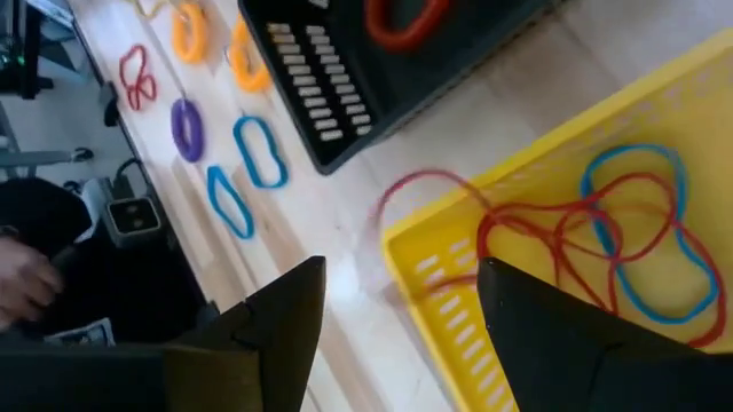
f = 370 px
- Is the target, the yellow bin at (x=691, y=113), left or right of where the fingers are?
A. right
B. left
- A.
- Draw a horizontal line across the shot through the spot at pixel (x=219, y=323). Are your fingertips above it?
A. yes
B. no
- A.
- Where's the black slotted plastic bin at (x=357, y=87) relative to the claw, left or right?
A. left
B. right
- A.
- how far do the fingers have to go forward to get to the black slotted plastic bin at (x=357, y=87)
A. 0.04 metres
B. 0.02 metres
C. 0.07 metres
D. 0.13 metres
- D.
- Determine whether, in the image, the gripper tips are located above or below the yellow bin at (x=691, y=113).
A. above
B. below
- B.
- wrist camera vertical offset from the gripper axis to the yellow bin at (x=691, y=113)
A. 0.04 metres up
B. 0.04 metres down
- A.
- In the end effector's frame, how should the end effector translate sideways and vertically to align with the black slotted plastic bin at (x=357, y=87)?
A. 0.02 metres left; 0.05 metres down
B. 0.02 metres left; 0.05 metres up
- B.
